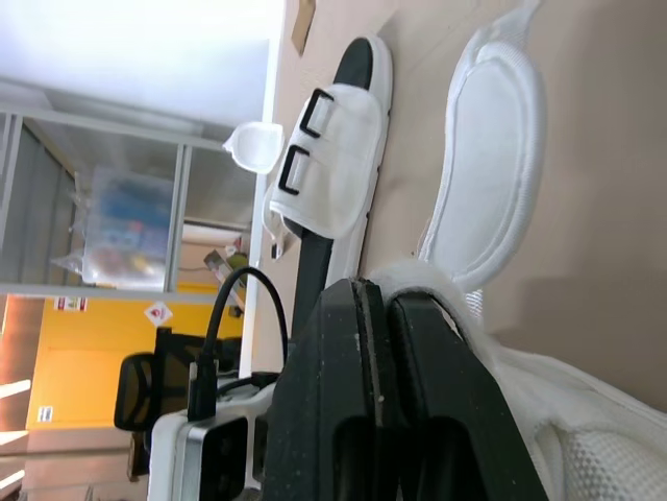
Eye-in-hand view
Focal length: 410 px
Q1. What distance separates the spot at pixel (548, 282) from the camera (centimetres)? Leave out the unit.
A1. 14.3

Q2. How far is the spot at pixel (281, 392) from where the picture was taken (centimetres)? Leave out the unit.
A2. 6.4

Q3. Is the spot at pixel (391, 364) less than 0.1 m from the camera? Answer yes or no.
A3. Yes

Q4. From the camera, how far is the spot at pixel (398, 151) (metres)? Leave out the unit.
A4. 0.273

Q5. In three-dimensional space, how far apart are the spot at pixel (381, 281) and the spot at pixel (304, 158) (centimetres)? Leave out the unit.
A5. 20.6

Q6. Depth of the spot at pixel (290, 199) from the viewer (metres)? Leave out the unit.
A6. 0.271

